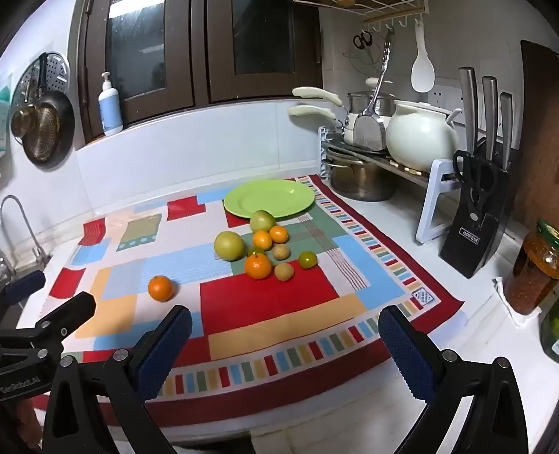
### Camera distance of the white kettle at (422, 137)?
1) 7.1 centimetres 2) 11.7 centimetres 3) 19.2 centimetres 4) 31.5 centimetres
4

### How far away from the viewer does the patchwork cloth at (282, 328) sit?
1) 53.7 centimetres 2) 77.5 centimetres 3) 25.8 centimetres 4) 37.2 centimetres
3

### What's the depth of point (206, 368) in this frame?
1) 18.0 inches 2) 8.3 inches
2

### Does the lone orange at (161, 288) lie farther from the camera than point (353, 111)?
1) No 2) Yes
1

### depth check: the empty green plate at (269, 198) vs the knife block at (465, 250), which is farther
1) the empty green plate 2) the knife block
1

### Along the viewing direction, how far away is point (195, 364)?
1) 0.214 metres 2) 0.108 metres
1

